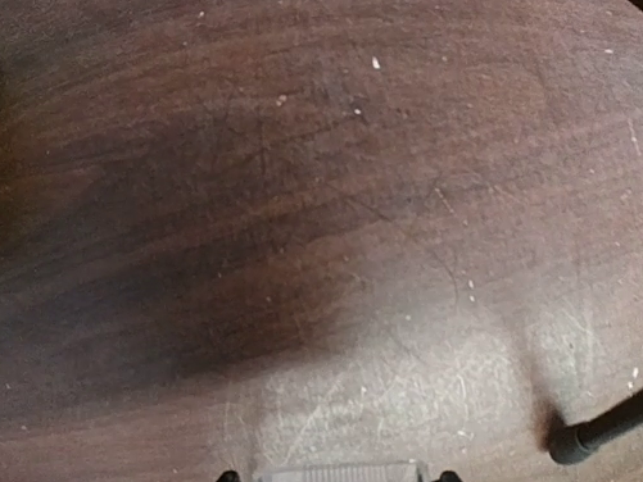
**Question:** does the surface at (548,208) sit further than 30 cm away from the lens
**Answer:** No

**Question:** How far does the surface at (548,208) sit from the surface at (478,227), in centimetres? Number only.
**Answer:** 3.5

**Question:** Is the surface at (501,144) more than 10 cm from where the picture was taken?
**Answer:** Yes

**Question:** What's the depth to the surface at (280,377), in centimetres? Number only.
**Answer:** 15.8

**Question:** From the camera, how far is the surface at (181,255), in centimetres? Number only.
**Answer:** 15.5

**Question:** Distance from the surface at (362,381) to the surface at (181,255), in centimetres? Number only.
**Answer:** 8.4

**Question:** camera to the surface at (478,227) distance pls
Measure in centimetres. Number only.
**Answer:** 16.3

